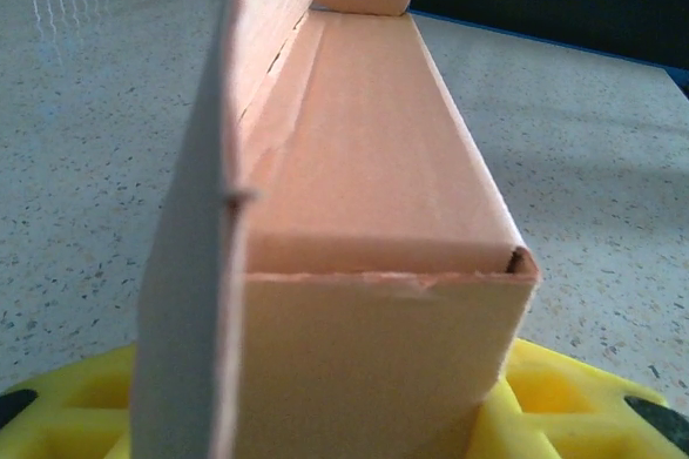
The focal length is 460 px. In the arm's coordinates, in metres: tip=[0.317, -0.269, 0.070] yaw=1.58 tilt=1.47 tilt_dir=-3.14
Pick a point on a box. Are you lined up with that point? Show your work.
Box: at (377, 133)
Going straight down, the gripper lands at: (324, 346)
Gap right in the image ≈ 0.003 m
Gap up in the image ≈ 0.007 m
Image right, in the arm's axes = (cos(yaw), sin(yaw)) = (cos(1.58), sin(1.58)) = (-0.009, 1.000)
Image up, in the arm's axes = (-sin(yaw), cos(yaw)) = (-1.000, -0.009)
Move = gap right × image right + gap up × image up = 0.003 × (-0.009, 1.000) + 0.007 × (-1.000, -0.009) = (-0.007, 0.003) m
New position = tip + move = (0.317, -0.269) + (-0.007, 0.003) = (0.310, -0.266) m
Distance to move = √((-0.007)² + 0.003²) = 0.008 m
Lined up (within 0.02 m)? 0.008 < 0.02, so yes
